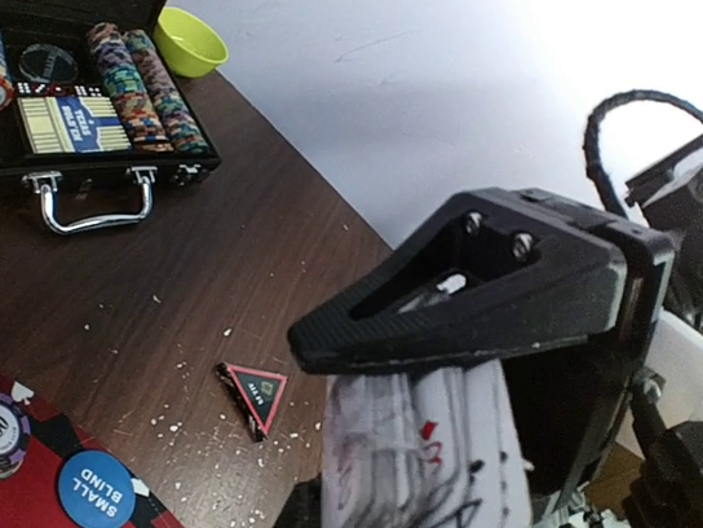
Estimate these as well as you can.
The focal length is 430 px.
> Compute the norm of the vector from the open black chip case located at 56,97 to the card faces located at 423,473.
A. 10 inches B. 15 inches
B
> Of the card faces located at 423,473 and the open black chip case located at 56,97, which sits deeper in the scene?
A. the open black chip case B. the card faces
A
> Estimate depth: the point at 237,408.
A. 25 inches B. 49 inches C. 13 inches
C
